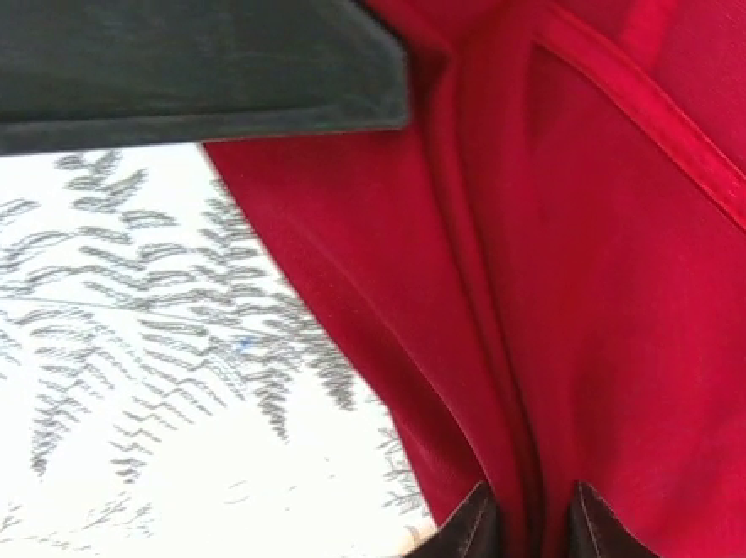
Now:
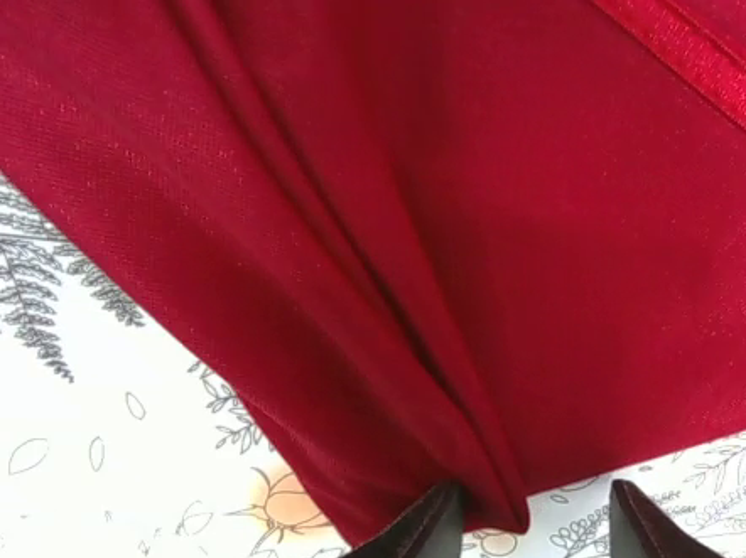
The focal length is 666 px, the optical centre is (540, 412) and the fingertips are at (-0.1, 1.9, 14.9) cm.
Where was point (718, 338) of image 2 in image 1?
out of view
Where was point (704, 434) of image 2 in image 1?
out of view
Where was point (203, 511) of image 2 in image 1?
[358, 553]
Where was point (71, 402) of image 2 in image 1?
[283, 457]
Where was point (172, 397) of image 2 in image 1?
[359, 465]
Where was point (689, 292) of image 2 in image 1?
out of view
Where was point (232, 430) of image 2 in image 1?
[398, 496]
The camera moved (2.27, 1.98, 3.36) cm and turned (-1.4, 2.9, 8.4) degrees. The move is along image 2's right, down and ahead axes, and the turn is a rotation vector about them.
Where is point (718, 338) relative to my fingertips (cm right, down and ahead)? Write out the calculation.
In image 1: out of view, so can't triangulate
Estimated depth ≈ 14.1 cm
Right of the camera = (x - centre x) * depth / focal length = (718 - 540) * 14.1 / 666 = 3.8 cm
Down from the camera = (y - centre y) * depth / focal length = (338 - 412) * 14.1 / 666 = -1.6 cm
Offset = (right, down, depth) - fingertips = (3.8, -1.6, 14.1) - (-0.1, 1.9, 14.9) = (3.9, -3.5, -0.8) cm
Between the fingers? no
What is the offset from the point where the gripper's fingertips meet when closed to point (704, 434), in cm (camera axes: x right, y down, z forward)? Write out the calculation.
In image 1: out of view, so can't triangulate
Estimated depth ≈ 15.5 cm
Right of the camera = (x - centre x) * depth / focal length = (704 - 540) * 15.5 / 666 = 3.8 cm
Down from the camera = (y - centre y) * depth / focal length = (434 - 412) * 15.5 / 666 = 0.5 cm
Offset = (right, down, depth) - fingertips = (3.8, 0.5, 15.5) - (-0.1, 1.9, 14.9) = (3.9, -1.4, 0.6) cm
Between the fingers? maybe
